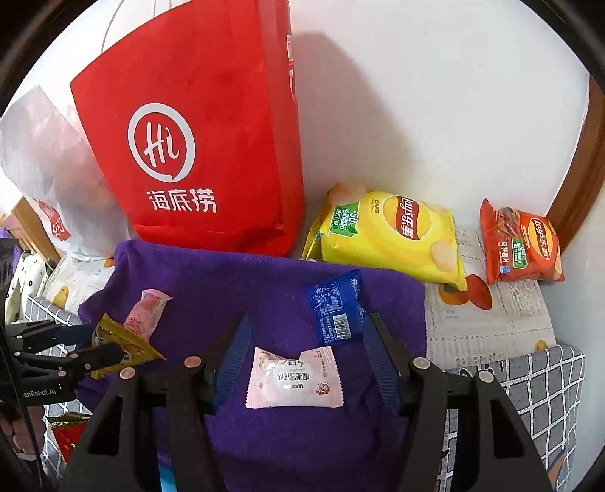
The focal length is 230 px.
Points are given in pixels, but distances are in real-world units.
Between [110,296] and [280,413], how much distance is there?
231 mm

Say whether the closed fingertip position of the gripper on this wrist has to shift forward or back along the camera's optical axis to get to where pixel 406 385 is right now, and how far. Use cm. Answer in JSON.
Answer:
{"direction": "back", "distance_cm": 6.7}

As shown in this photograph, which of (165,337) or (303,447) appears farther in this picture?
(165,337)

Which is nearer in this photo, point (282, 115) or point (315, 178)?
point (282, 115)

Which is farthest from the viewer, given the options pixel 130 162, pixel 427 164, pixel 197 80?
pixel 427 164

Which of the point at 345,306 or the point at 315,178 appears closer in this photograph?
the point at 345,306

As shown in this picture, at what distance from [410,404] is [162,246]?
0.924 ft

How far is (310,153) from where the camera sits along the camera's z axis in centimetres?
27.3

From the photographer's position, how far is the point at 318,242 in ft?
0.79

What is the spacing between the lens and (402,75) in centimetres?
18.2

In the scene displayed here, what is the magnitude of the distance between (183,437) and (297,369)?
0.442ft

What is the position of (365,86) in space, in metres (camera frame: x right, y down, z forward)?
(0.064, -0.189, 0.202)

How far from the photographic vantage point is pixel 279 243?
237 mm

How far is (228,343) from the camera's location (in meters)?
0.09

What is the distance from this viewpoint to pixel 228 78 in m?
0.12

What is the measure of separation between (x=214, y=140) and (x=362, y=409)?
24.2 cm

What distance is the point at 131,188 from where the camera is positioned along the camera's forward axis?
0.20m

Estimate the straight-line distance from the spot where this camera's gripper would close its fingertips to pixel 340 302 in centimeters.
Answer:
7.4

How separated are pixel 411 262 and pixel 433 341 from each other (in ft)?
0.28

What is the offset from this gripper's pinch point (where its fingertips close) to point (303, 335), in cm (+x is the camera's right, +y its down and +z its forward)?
(-0.5, 3.4, 7.4)

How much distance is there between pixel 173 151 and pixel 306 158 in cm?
16.6

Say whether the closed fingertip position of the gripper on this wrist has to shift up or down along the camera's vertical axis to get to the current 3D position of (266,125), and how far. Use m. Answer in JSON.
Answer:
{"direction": "up", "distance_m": 0.129}

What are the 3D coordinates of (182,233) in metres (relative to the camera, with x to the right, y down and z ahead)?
(-0.147, -0.029, 0.244)

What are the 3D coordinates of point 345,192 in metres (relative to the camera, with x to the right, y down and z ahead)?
(0.046, -0.079, 0.274)

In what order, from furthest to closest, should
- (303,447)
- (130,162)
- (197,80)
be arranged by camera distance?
(130,162), (303,447), (197,80)

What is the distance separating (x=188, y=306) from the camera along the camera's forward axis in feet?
0.72

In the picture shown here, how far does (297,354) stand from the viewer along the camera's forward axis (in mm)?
193
